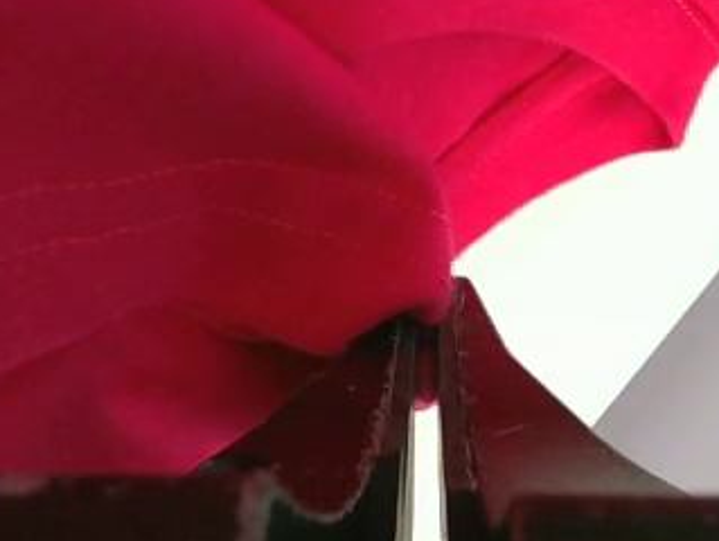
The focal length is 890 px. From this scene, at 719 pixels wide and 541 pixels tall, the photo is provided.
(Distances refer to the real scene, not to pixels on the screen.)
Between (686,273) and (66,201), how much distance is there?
29.3 cm

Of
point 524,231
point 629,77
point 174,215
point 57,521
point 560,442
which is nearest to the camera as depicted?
point 57,521

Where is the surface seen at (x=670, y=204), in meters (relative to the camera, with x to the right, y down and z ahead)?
(0.102, -0.022, 0.283)

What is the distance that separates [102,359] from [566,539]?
101mm

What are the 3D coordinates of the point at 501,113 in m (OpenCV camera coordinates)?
(0.025, -0.028, 0.156)

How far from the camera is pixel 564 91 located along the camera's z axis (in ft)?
0.521

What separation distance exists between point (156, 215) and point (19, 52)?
30 mm

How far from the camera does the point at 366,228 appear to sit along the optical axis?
124 mm

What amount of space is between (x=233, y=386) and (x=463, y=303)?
0.037 m

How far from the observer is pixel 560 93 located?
0.159 m

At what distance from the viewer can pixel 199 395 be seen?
13.1 centimetres

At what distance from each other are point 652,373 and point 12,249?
34.3 cm

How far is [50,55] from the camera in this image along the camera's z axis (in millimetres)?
92

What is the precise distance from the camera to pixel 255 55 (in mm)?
105

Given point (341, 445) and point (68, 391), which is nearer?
point (341, 445)

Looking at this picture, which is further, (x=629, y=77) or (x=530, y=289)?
(x=530, y=289)

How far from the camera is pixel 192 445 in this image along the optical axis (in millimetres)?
131

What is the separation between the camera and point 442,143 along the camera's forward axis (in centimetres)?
15.2

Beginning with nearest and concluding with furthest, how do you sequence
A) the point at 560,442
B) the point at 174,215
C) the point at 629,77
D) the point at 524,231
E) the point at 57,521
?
the point at 57,521
the point at 560,442
the point at 174,215
the point at 629,77
the point at 524,231

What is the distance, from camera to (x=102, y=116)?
9.9cm

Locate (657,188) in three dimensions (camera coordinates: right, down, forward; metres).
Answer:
(0.092, -0.025, 0.265)

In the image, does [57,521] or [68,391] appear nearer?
[57,521]
